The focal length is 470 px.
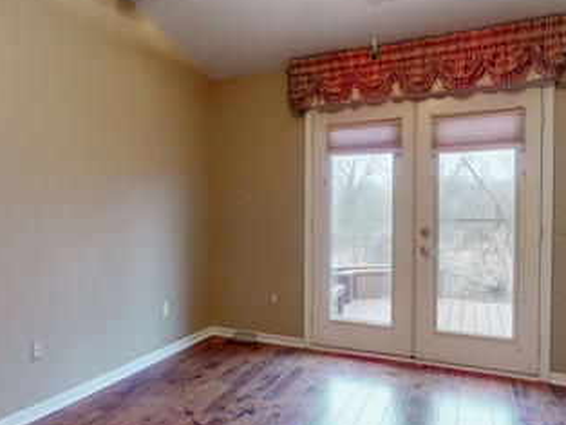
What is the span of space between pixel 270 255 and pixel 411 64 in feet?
6.39

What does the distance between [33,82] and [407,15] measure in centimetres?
259

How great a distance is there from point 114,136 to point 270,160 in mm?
1554

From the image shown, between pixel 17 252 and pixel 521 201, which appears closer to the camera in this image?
pixel 17 252

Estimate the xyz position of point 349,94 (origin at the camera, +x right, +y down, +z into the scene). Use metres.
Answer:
(0.51, -0.95, 4.10)

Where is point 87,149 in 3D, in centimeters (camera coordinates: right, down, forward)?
(-132, -42, 306)

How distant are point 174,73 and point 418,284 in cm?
268

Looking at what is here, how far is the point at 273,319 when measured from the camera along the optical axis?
440 centimetres

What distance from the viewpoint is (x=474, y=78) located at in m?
3.73

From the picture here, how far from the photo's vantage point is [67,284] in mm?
2850

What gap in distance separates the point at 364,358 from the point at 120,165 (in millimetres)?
2532

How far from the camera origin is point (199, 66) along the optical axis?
14.3 feet

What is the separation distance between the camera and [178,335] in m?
4.04

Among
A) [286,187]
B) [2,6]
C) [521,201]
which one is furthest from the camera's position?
[286,187]

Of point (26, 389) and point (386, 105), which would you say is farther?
point (386, 105)

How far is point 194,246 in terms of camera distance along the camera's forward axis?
432 centimetres

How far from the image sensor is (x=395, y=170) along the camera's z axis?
13.2 ft

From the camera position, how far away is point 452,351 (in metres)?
3.83

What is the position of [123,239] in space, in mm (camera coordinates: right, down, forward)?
(-1200, 206, 3387)

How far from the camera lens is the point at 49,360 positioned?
268cm

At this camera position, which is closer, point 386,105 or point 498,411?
point 498,411

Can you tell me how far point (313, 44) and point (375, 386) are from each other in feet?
8.88

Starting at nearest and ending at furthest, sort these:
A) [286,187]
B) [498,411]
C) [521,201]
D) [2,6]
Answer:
[2,6], [498,411], [521,201], [286,187]
